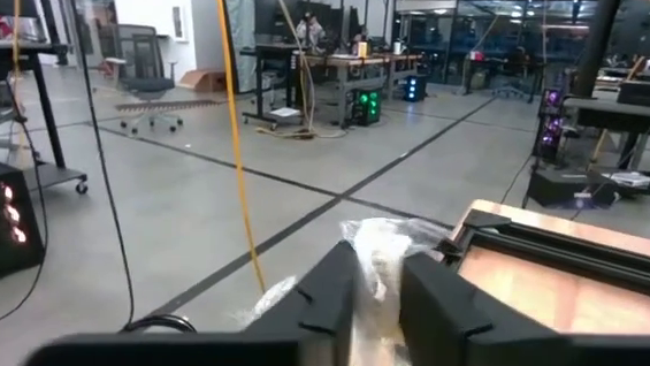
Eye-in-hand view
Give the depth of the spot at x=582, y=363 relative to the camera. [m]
~0.034 meters.

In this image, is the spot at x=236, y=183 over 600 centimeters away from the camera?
No.

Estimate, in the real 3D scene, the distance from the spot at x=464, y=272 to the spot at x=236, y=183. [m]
~2.581 meters.

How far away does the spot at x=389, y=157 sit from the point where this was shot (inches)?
~139.4 inches.

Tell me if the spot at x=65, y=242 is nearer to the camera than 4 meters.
Yes.

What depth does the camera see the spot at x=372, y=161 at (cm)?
~342.1 centimeters.

